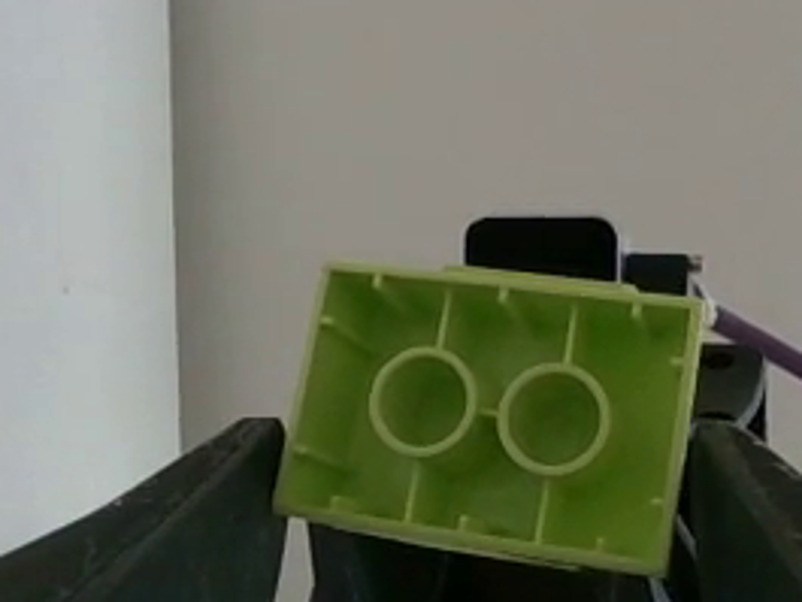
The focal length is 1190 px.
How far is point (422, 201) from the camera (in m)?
0.808
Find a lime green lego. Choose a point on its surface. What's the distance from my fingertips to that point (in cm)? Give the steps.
Where the fingertips would meet: pixel (504, 442), depth ~ 14.9 cm
Lime green lego: pixel (500, 415), depth ~ 13.7 cm
Forward = object depth - fingertip depth = 13.7 - 14.9 = -1.2 cm
Right of the fingertips ~ 0.0 cm
Down from the fingertips ~ -0.4 cm
Distance = sqrt(forward**2 + right**2 + down**2) = sqrt((-1.2)**2 + 0.0**2 + (-0.4)**2) = 1.3 cm
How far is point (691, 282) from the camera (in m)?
0.312
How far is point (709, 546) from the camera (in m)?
0.140
